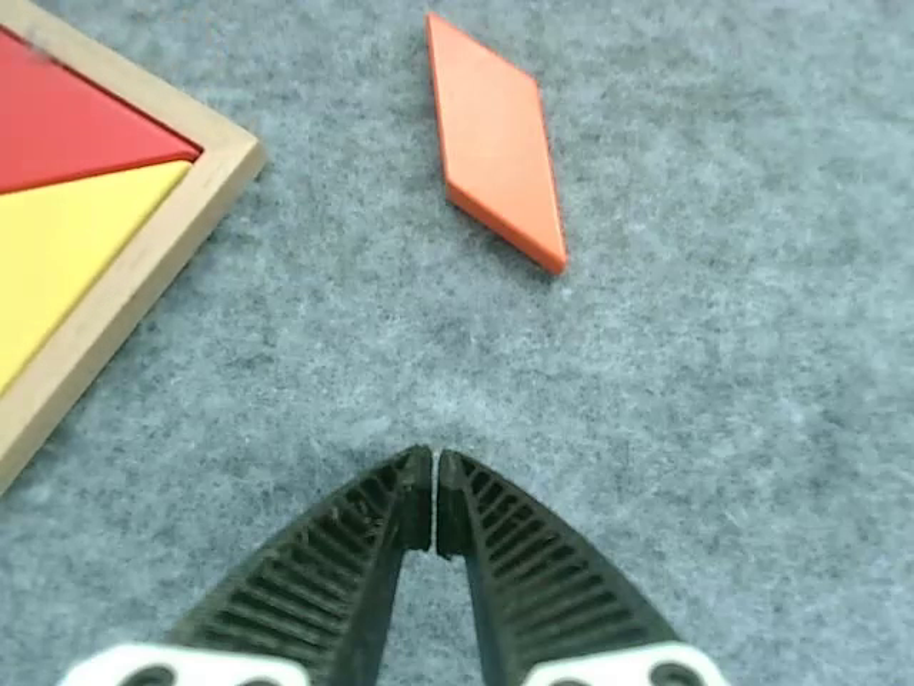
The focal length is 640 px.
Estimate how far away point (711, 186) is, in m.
0.16
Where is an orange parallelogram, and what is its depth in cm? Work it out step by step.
Pixel: (496, 139)
Edge pixels: (440, 152), (545, 133)
Size in pixels = √((545 − 440)² + (152 − 133)²) = 107 px
Real size ≈ 2.6 cm
Depth = focal length × real size / size in pixels = 640 × 2.6 / 107 = 15.6 cm
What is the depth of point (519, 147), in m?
0.15
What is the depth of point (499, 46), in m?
0.17
